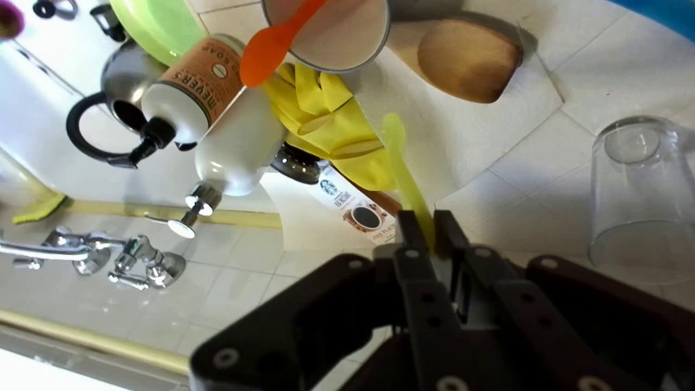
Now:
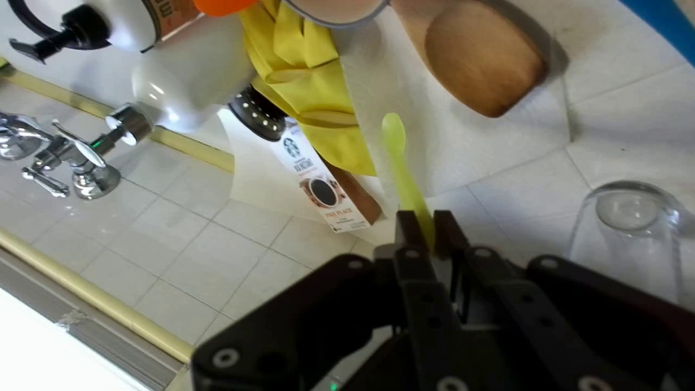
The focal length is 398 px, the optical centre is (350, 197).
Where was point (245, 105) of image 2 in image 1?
[284, 161]
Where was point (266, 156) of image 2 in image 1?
[308, 202]
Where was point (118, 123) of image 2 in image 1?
[196, 199]
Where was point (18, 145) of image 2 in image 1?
[92, 260]
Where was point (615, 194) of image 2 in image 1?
[617, 133]
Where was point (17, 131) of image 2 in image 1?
[94, 245]
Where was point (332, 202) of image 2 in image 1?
[376, 223]
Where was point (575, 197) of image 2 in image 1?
[585, 148]
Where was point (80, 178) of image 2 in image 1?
[153, 270]
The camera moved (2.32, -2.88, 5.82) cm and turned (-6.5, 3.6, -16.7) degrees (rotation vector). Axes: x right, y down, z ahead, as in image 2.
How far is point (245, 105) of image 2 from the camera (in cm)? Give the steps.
In image 1: (284, 161)
Lens distortion: small
Without the rotation = (284, 161) rotated by (6.5, -3.6, 16.7) degrees = (277, 93)
Disparity in x = 277 - 245 = 32 px
Pixels from centre = 277 - 350 = -73 px
Depth = (focal length * move right - pixels from centre * move ahead) / disparity = (398 * 2.32 - (-73) * 5.82) / 32 = (923.36 - (-424.86)) / 32 = 1348.22 / 32 = 42.1 cm
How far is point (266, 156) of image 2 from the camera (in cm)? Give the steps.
In image 1: (308, 202)
Lens distortion: small
Without the rotation = (308, 202) rotated by (6.5, -3.6, 16.7) degrees = (289, 141)
Disparity in x = 289 - 266 = 23 px
Pixels from centre = 289 - 350 = -61 px
Depth = (focal length * move right - pixels from centre * move ahead) / disparity = (398 * 2.32 - (-61) * 5.82) / 23 = (923.36 - (-355.02)) / 23 = 1278.38 / 23 = 55.6 cm
